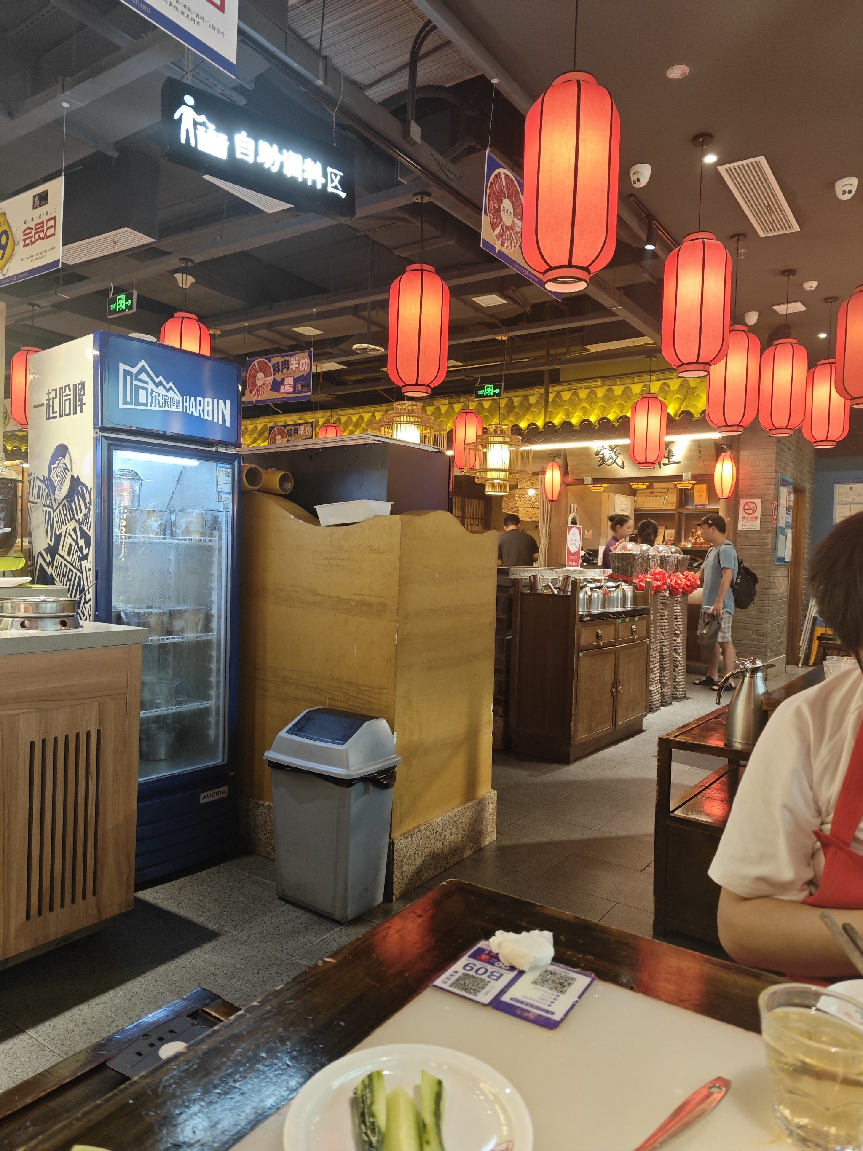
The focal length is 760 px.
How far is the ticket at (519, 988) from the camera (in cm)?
71.2
